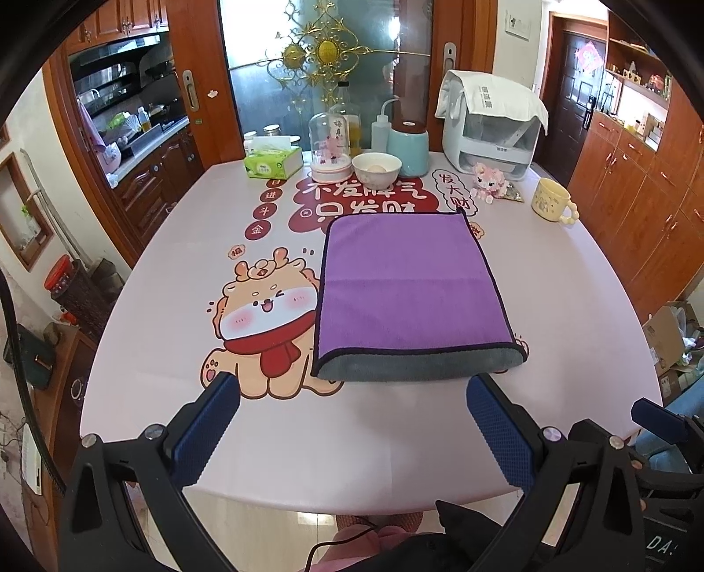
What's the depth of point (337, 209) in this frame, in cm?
55.3 centimeters
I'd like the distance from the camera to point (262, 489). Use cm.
24.8 centimeters
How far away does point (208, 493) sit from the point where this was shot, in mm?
237 millimeters
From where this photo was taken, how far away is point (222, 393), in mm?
93 millimeters
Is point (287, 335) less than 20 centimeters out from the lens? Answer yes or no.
no
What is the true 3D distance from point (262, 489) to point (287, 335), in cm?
21.2 centimeters
